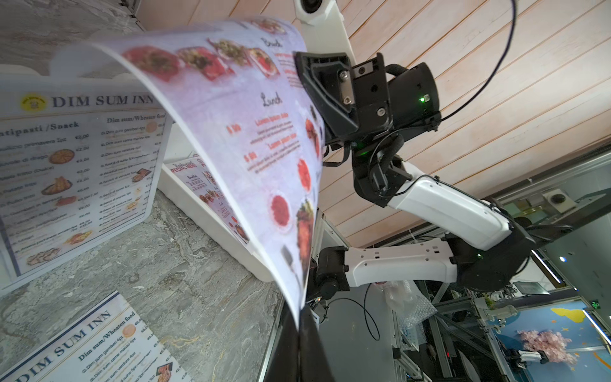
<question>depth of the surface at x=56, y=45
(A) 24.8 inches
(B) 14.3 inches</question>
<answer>B</answer>
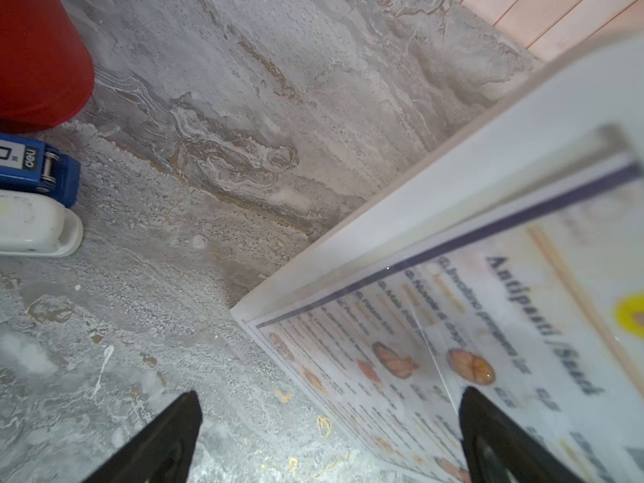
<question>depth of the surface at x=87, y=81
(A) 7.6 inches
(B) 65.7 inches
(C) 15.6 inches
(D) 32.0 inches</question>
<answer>A</answer>
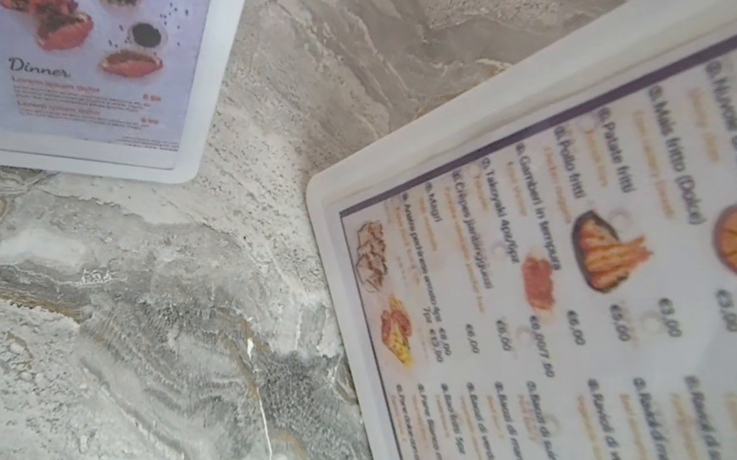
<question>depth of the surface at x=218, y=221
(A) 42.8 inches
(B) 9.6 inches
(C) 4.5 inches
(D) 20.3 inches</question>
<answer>B</answer>
